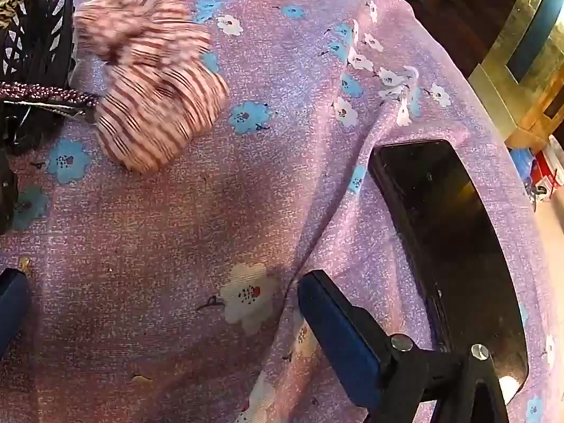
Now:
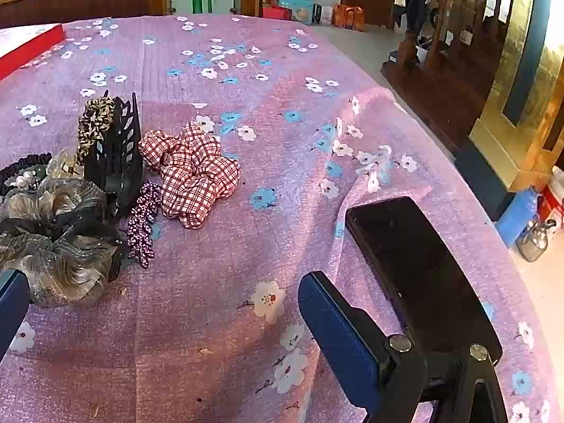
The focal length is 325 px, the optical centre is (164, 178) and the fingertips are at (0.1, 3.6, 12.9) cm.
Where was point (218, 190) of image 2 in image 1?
[183, 103]
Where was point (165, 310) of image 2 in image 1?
[83, 300]
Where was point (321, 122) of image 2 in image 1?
[333, 22]
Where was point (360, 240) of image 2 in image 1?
[391, 199]
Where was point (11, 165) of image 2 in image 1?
out of view
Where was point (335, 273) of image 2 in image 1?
[353, 248]
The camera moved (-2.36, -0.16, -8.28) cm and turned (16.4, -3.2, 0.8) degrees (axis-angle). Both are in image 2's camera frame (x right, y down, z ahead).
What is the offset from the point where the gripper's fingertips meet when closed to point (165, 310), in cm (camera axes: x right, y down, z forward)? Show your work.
Same point in image 1: (83, 300)
Lens distortion: small
Corrected for the turn = (83, 300) rotated by (-16.4, 3.2, -0.8) degrees = (93, 421)
Parallax in y = 421 − 310 = 111 px
Pixels from centre = 421 − 178 = 243 px
Depth = (focal length × move down − pixels from centre × move ahead) ÷ parallax = (325 × (-0.16) − 243 × (-8.28)) ÷ 111 = (-52 − (-2012.04)) ÷ 111 = 1960.04 ÷ 111 = 17.7 cm
Right of the camera ≈ 0.1 cm
Down from the camera ≈ 7.6 cm
From the fingertips = (right, down, depth) − fingertips = (0.1, 7.6, 17.7) − (0.1, 3.6, 12.9) = (0.0, 4.0, 4.8) cm
Between the fingers? no
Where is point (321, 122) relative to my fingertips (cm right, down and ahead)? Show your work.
Same point in image 1: (333, 22)
Lens distortion: too large to triangulate
Estimated depth ≈ 29.9 cm
Right of the camera ≈ 15.9 cm
Down from the camera ≈ -5.7 cm
From the fingertips = (right, down, depth) − fingertips = (15.9, -5.7, 29.9) − (0.1, 3.6, 12.9) = (15.8, -9.3, 17.0) cm
Between the fingers? no
